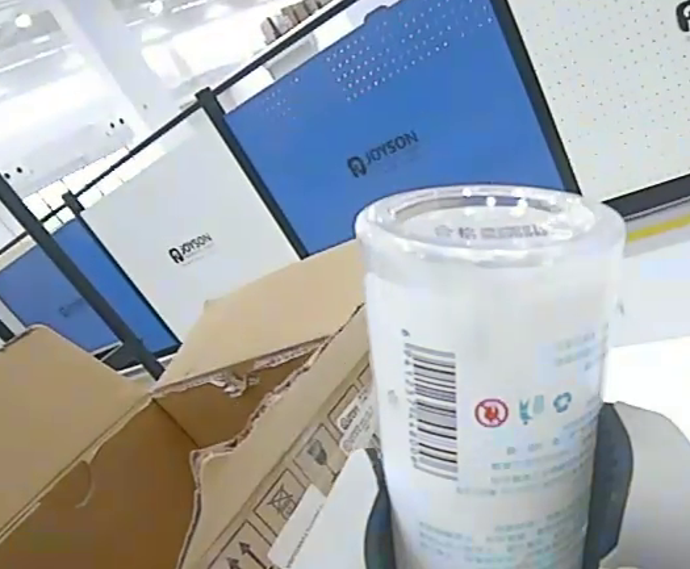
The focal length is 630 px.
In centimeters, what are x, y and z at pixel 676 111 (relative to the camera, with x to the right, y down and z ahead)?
(116.4, -64.1, 225.0)

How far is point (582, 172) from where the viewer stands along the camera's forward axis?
8.390 feet

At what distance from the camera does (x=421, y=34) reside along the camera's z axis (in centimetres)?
265.6

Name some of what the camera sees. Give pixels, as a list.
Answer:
- clear plastic bottle [485,415]

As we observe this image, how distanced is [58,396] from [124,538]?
0.138m

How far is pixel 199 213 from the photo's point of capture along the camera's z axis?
3.711 m

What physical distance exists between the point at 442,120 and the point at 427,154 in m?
0.166

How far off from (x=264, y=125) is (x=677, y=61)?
6.008 ft

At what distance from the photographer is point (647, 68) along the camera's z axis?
2.246 meters

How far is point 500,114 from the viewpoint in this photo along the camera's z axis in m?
2.622

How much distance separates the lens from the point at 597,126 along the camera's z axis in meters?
2.443

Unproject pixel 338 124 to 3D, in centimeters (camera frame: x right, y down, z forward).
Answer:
(-2.9, -66.2, 304.7)

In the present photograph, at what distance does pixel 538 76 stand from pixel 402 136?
2.132ft

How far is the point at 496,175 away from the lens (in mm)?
2748

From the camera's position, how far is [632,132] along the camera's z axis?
2.374m
